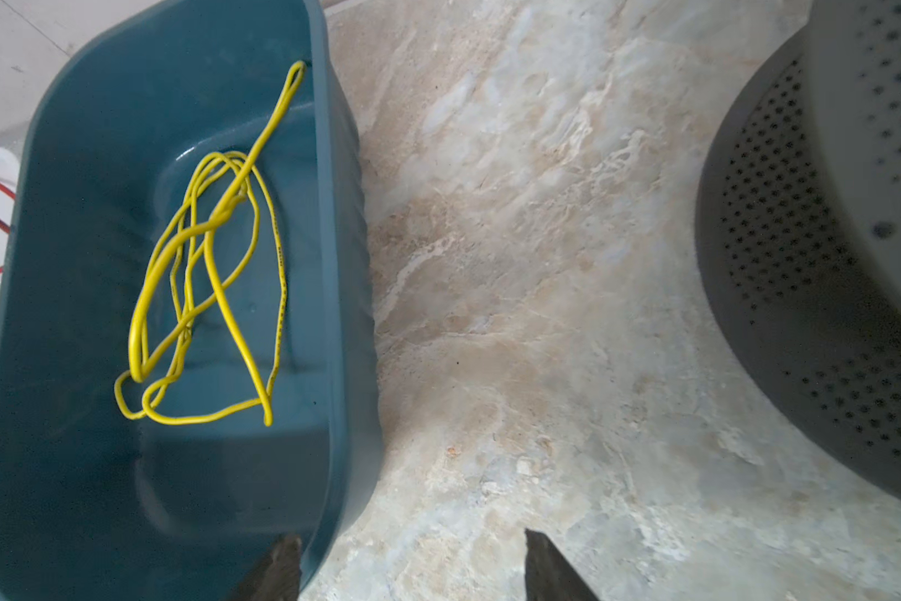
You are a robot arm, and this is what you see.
In the camera picture, the jaws need to travel toward the dark grey perforated spool at (x=825, y=345) by going up.
In the gripper's forward direction, the gap from the tips to the dark grey perforated spool at (x=825, y=345) measures 5.1 centimeters.
To be in line with the blue bin at (x=125, y=518), the fingertips should slide 13.2 centimeters to the left.
Taken left-right from the claw, the dark grey perforated spool at (x=825, y=345) is located 14.5 centimeters to the right.
